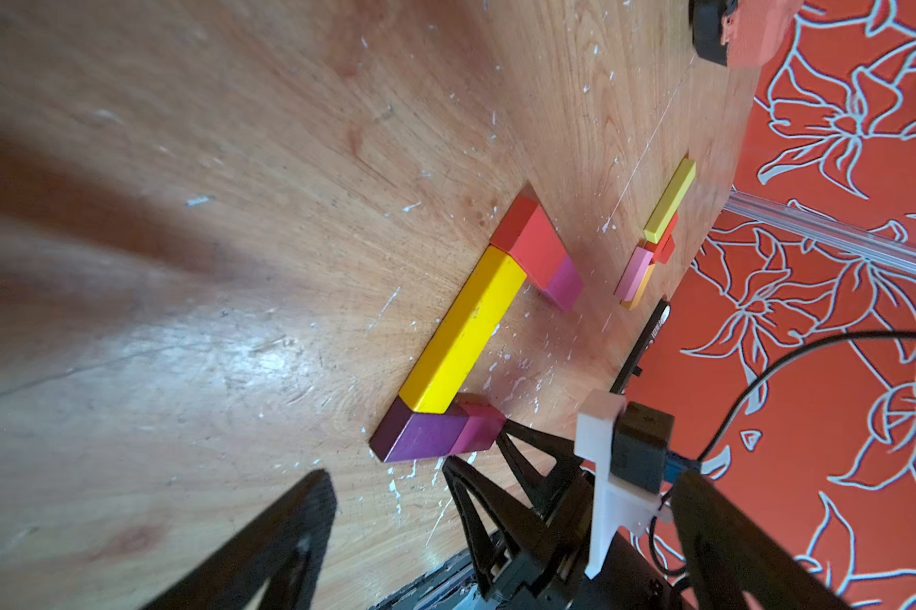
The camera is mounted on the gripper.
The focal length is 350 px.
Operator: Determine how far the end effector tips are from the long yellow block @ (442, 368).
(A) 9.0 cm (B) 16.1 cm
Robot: (A) 9.0 cm
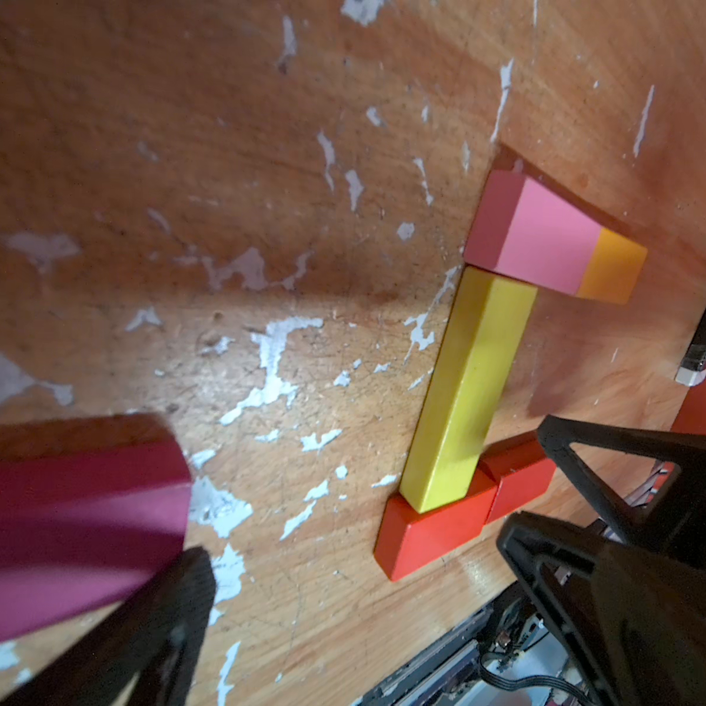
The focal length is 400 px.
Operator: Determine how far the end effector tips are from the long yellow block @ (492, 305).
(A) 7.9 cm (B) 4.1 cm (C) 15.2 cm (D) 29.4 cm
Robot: (A) 7.9 cm
